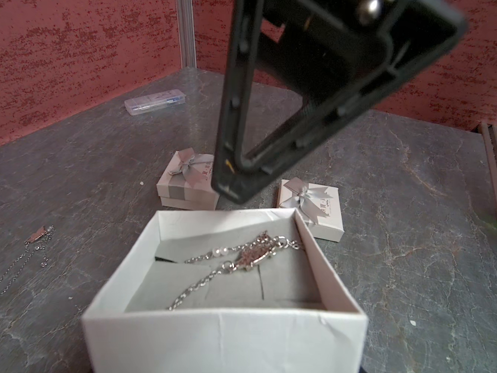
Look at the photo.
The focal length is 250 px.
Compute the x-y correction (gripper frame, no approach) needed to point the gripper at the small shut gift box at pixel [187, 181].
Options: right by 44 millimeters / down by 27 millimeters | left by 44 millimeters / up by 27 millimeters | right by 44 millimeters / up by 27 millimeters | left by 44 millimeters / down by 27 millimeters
left by 44 millimeters / down by 27 millimeters
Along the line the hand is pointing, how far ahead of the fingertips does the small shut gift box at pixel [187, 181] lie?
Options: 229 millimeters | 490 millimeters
229 millimeters
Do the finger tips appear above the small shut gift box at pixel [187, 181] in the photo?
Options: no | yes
no
